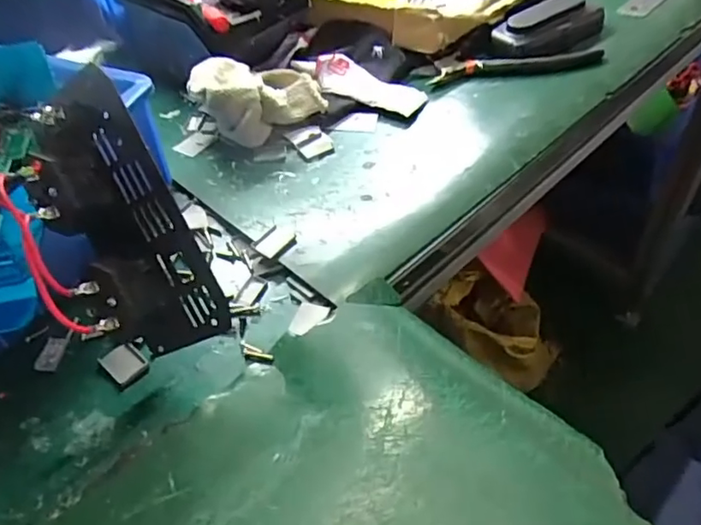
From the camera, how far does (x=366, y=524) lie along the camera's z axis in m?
0.248

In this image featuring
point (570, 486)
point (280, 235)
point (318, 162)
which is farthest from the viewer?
point (318, 162)

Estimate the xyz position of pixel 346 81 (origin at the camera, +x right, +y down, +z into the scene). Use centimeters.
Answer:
(-0.4, -14.7, 47.0)

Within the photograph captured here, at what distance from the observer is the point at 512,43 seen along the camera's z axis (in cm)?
48.3

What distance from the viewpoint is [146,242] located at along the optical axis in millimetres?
283

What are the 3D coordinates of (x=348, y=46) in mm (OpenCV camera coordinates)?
(-2, -189, 509)

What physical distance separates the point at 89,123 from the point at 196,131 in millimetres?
178

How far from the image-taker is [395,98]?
1.483ft

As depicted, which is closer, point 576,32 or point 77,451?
point 77,451

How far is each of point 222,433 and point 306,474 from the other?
4.7 centimetres

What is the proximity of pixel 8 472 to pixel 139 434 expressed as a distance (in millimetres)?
62

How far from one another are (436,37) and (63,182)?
33.2 centimetres

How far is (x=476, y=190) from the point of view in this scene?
15.21 inches

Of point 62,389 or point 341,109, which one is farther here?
point 341,109

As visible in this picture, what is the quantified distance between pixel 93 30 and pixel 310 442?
443 millimetres

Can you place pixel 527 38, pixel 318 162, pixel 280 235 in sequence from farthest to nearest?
1. pixel 527 38
2. pixel 318 162
3. pixel 280 235

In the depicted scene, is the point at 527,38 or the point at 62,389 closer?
the point at 62,389

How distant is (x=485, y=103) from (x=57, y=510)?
1.269 feet

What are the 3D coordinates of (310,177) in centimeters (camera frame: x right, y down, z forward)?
(-2.8, -5.9, 40.2)

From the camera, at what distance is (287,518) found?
0.250 meters

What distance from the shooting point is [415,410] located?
27.9 centimetres

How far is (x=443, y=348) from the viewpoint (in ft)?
1.030

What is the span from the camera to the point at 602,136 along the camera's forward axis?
1.613ft
